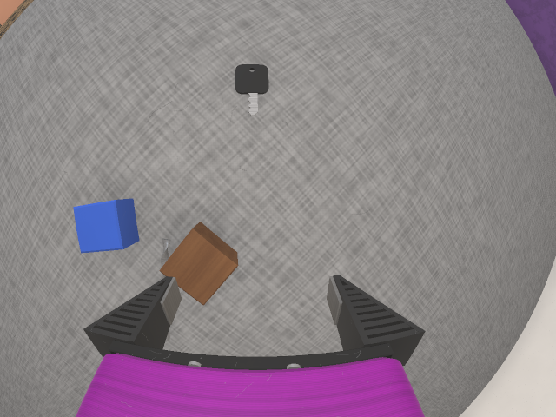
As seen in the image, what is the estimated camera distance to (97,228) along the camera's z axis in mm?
124

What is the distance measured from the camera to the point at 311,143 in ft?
0.58

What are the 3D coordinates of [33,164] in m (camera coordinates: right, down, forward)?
(-0.221, -0.040, 0.133)

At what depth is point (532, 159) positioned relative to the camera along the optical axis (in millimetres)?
258

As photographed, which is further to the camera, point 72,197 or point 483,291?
point 483,291

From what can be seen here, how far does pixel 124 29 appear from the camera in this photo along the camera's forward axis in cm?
14.1

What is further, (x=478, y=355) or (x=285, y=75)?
(x=478, y=355)

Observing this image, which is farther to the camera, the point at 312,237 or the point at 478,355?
the point at 478,355

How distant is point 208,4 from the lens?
0.502ft

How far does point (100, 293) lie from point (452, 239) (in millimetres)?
349

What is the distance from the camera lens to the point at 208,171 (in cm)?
16.6

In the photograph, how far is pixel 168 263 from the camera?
0.13 metres

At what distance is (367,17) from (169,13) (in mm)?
192

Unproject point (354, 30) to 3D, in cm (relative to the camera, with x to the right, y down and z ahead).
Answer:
(7.3, -17.1, 17.9)

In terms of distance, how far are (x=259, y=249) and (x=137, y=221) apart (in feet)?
0.31

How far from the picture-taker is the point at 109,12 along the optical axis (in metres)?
0.13

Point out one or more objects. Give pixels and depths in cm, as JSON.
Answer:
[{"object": "cube", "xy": [201, 263], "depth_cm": 13.5}, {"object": "key", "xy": [252, 83], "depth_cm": 16.4}, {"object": "block", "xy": [106, 225], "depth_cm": 12.5}]

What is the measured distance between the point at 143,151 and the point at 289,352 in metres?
0.21
